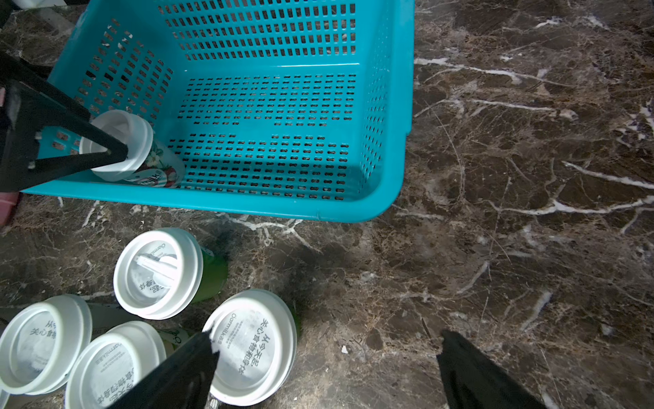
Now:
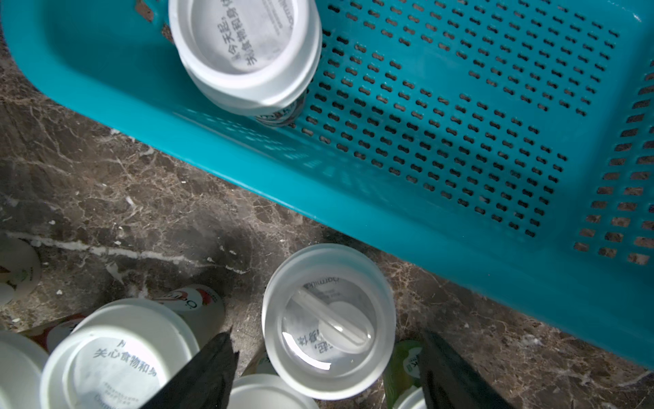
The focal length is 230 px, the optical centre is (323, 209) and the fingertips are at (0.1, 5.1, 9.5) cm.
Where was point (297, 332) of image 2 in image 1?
[139, 282]
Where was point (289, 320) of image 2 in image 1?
[134, 275]
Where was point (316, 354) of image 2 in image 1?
[151, 293]
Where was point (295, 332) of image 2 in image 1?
[137, 282]
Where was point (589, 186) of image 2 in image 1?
[361, 154]
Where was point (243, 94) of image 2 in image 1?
[111, 169]
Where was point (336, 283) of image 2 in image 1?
[163, 248]
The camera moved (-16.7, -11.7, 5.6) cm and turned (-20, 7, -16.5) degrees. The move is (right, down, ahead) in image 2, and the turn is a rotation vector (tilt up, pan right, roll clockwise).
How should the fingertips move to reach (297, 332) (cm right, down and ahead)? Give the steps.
Match in image 1: (139, 282)
Lens distortion: small
Without the rotation = (139, 282) rotated by (20, -7, 16.5) degrees = (87, 139)
Shift in x = 87 - 297 = -210 px
Pixels from centre = 87 - 323 = -236 px
Depth = (focal length * move right - pixels from centre * move ahead) / shift = (230 * (-16.7) - (-236) * 5.6) / (-210) = (-3841 - (-1321.6)) / (-210) = -2519.4 / (-210) = 12.0 cm
Right of the camera ~ -1.3 cm
Down from the camera ~ 6.0 cm
Offset = (right, down, depth) - fingertips = (-1.3, 6.0, 12.0) - (0.1, 5.1, 9.5) = (-1.4, 0.9, 2.5) cm
Between the fingers? no
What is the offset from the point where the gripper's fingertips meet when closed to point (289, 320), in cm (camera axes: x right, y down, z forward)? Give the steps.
Match in image 1: (134, 275)
Lens distortion: small
Without the rotation = (134, 275) rotated by (20, -7, 16.5) degrees = (80, 130)
Shift in x = 80 - 289 = -209 px
Pixels from centre = 80 - 323 = -243 px
Depth = (focal length * move right - pixels from centre * move ahead) / shift = (230 * (-16.7) - (-243) * 5.6) / (-209) = (-3841 - (-1360.8)) / (-209) = -2480.2 / (-209) = 11.9 cm
Right of the camera ~ -1.8 cm
Down from the camera ~ 5.3 cm
Offset = (right, down, depth) - fingertips = (-1.8, 5.3, 11.9) - (0.1, 5.1, 9.5) = (-1.9, 0.2, 2.4) cm
Between the fingers? no
